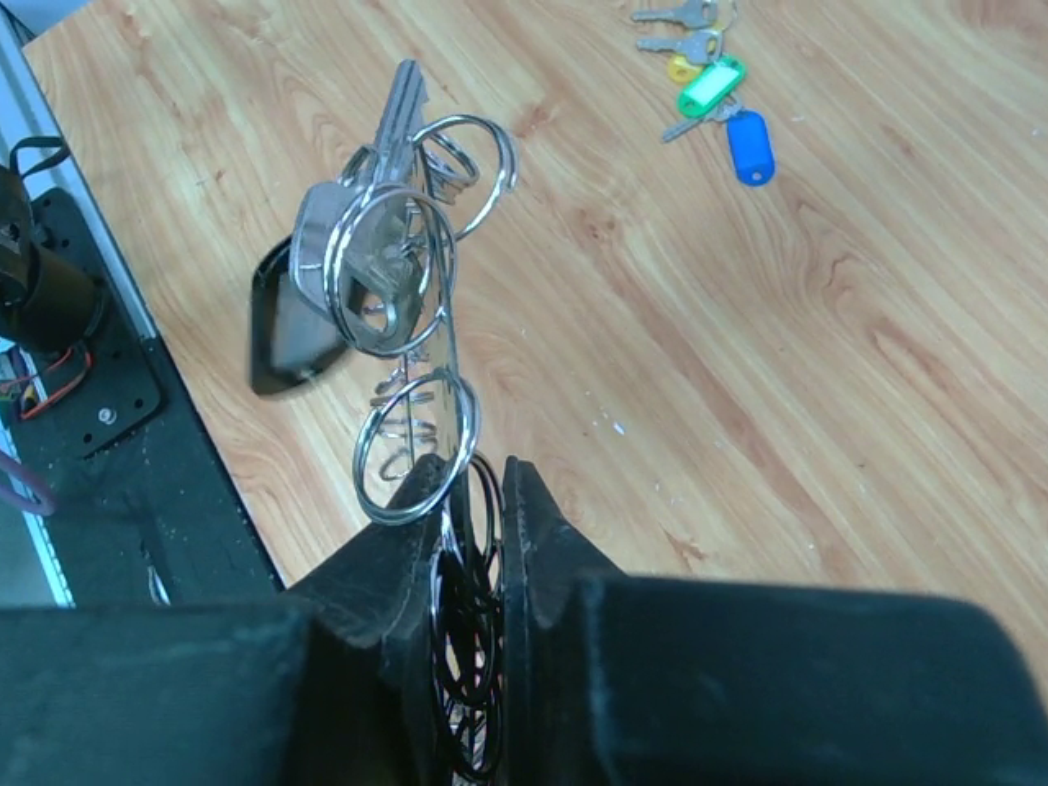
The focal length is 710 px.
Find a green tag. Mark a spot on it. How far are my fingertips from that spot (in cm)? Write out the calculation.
Where the fingertips would meet: at (444, 474), depth ≈ 14.9 cm
Green tag: at (703, 94), depth ≈ 43.1 cm
Forward = object depth − fingertip depth = 43.1 − 14.9 = 28.2 cm
Right of the fingertips ≈ 14.8 cm
Down from the fingertips ≈ -20.0 cm
Distance = √(forward² + right² + down²) = √(28.2² + 14.8² + (-20.0)²) = 37.6 cm
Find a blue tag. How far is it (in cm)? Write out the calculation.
Location: (747, 131)
Edge pixels: (742, 111), (759, 186)
Apparent size = √((759 − 742)² + (186 − 111)²) = 77 px
Real size ≈ 4.8 cm
Depth = focal length × real size ÷ apparent size = 710 × 4.8 ÷ 77 = 44.3 cm
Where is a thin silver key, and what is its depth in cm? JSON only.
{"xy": [695, 48], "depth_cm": 44.1}
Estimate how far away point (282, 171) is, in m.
0.481
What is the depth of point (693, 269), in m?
0.410
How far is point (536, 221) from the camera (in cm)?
43.6
